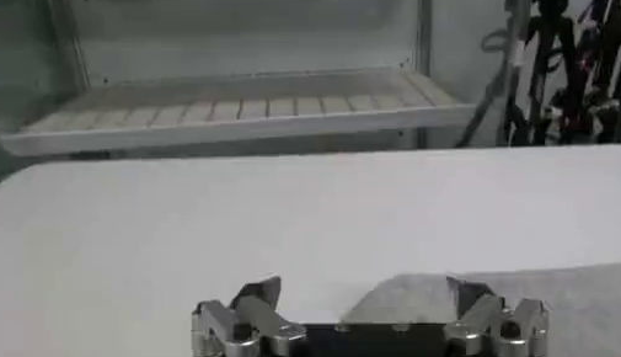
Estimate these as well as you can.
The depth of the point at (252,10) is 106.4 centimeters.
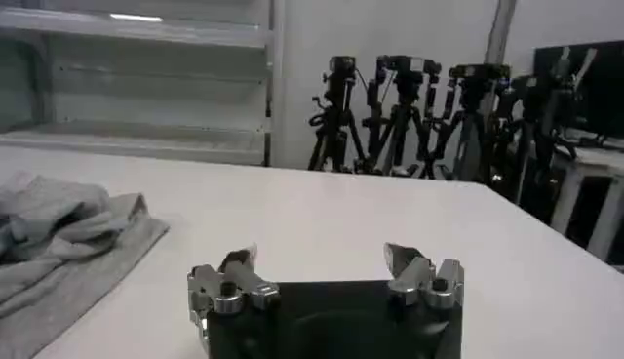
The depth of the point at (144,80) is 131.9 centimeters.
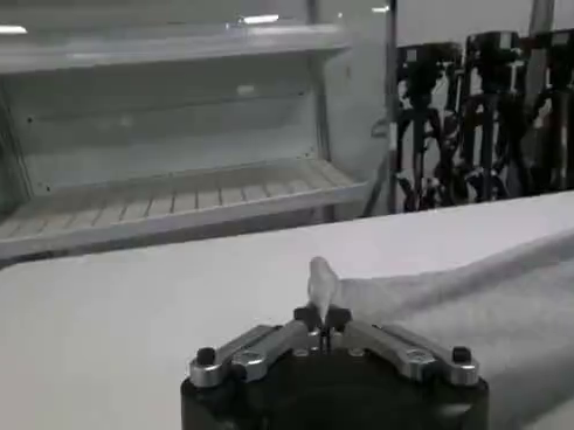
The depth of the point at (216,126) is 121.5 centimeters.
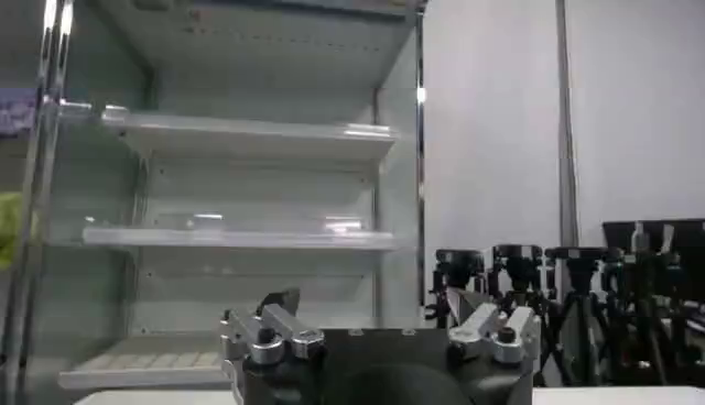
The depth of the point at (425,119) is 182.4 centimeters.
